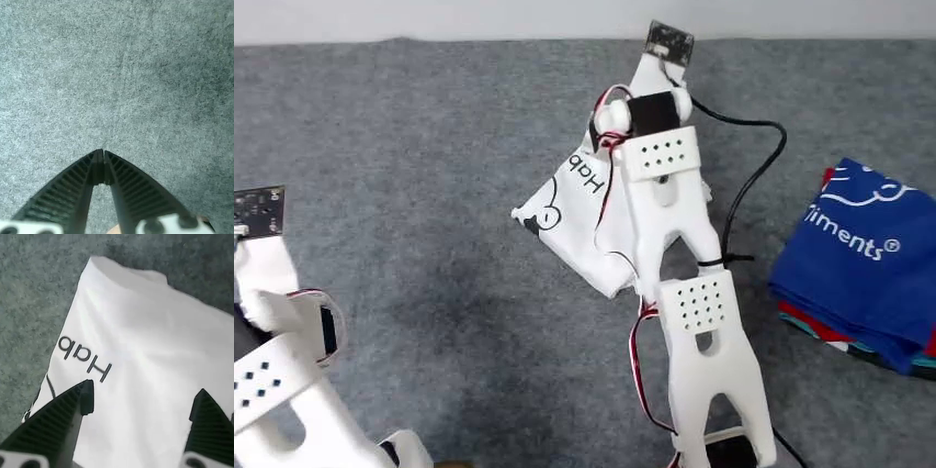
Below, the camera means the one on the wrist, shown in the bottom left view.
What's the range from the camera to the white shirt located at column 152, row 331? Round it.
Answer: approx. 7 inches
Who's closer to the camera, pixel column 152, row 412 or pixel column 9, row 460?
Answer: pixel column 9, row 460
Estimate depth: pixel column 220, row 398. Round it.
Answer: approx. 7 inches
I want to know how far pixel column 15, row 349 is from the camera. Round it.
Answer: approx. 8 inches
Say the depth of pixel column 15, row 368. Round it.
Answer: approx. 8 inches
